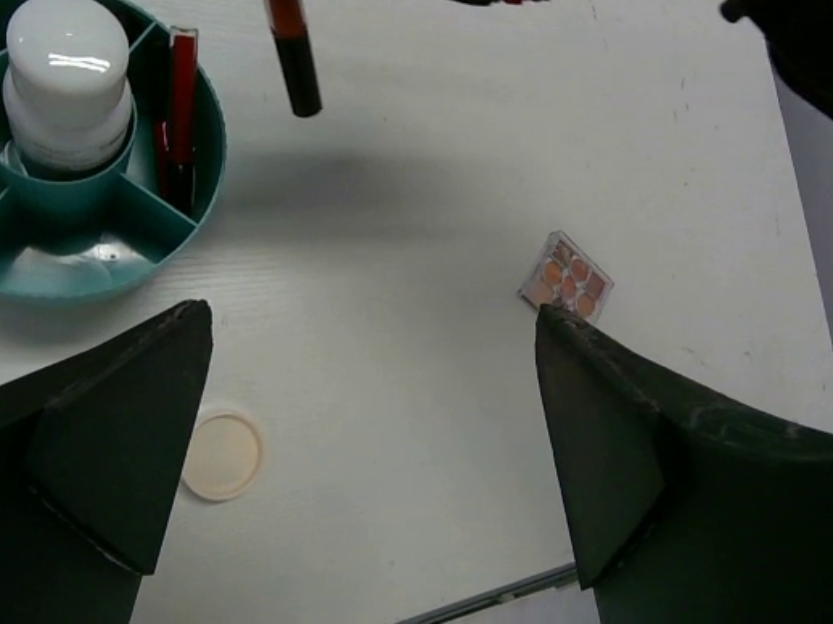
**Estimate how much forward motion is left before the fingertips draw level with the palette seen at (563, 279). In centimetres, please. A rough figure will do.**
Around 22 centimetres forward.

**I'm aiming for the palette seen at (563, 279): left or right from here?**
Right.

